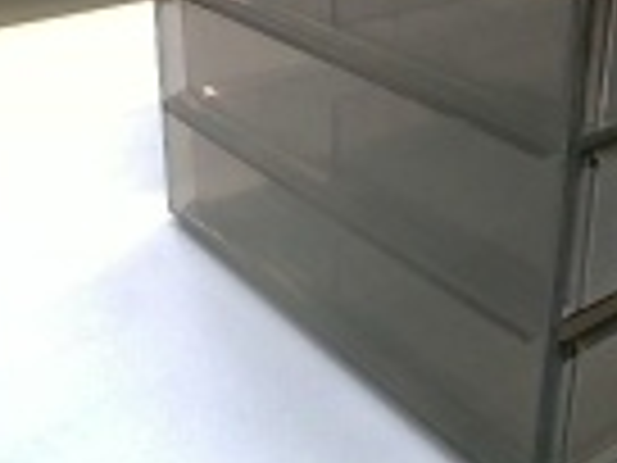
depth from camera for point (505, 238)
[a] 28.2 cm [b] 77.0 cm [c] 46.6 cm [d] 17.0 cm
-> [d] 17.0 cm
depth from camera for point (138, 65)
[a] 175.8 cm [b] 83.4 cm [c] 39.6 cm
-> [c] 39.6 cm
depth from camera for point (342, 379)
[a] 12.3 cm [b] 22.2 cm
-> [b] 22.2 cm
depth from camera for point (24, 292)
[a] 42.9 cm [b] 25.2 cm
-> [b] 25.2 cm
